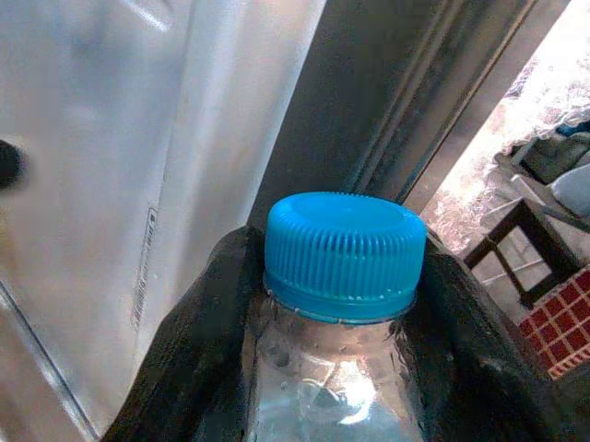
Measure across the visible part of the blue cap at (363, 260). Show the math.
Physical size ≈ 3.1 cm
Opposite edges: (265, 247), (421, 269)
Size in the image = √((421 − 265)² + (269 − 247)²) = 158 px
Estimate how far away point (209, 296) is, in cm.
6.8
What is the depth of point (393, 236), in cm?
6.5
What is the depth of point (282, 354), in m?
0.077
